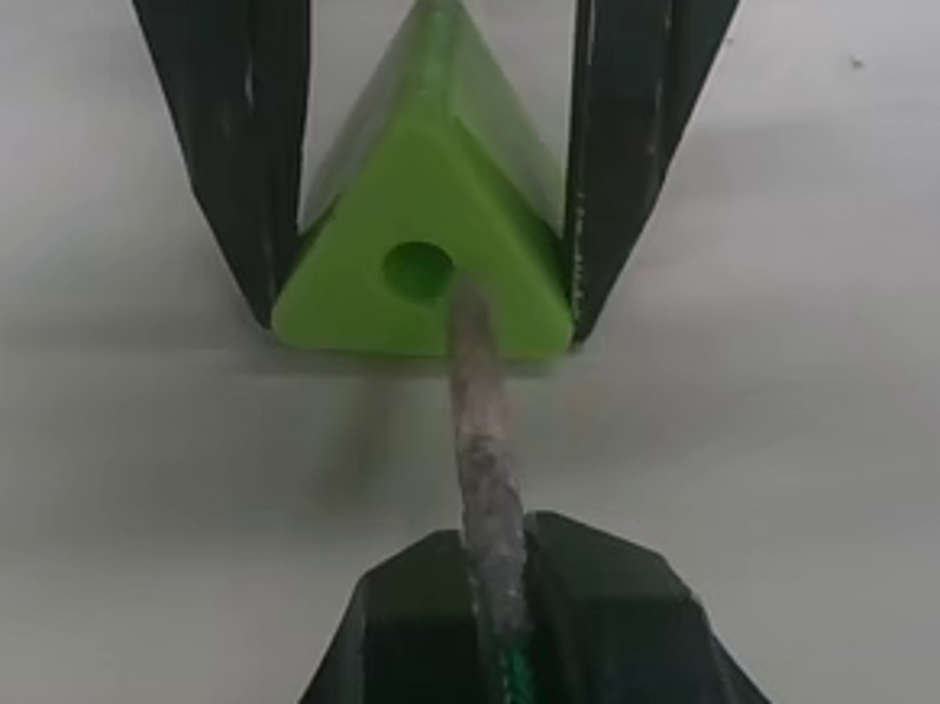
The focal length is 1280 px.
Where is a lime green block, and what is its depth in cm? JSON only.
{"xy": [437, 176], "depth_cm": 12.3}
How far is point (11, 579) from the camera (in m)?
0.127
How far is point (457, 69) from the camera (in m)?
0.130
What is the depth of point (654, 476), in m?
0.128
